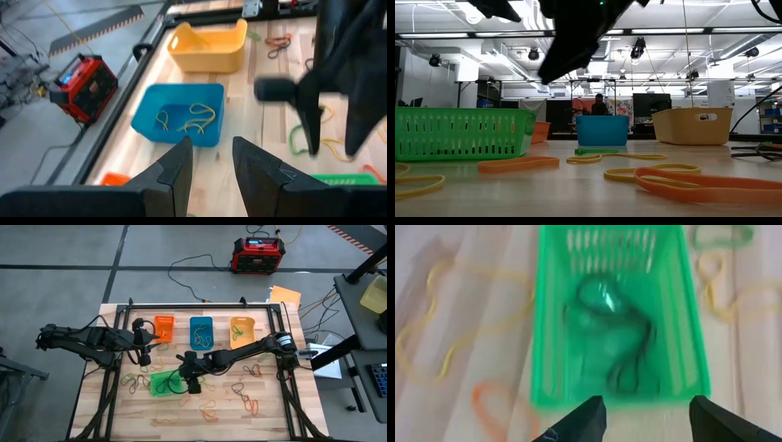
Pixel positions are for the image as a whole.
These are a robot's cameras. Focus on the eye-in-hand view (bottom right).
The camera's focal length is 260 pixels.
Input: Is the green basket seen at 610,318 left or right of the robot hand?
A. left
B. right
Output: A
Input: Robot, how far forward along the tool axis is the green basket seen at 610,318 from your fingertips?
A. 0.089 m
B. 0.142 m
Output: B
